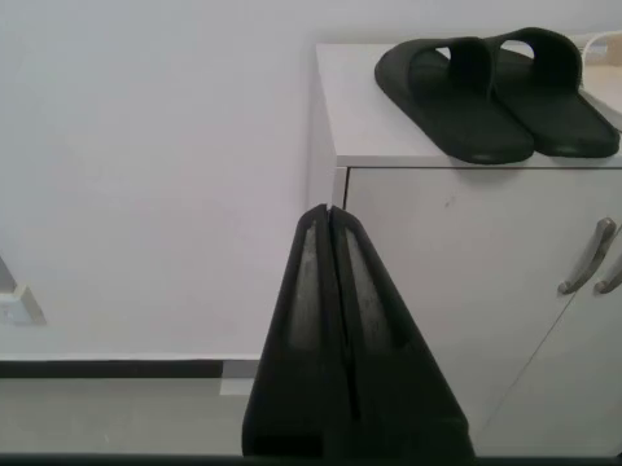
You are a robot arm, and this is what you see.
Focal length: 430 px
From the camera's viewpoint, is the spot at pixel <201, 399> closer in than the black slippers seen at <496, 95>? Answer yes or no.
no
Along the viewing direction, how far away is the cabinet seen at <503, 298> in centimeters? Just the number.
46.8
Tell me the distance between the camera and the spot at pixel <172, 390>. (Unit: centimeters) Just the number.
101.4
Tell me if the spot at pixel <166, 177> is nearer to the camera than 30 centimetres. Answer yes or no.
no
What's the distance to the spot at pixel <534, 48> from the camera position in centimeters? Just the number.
42.3
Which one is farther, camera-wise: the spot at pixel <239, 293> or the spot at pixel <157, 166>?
spot at pixel <239, 293>
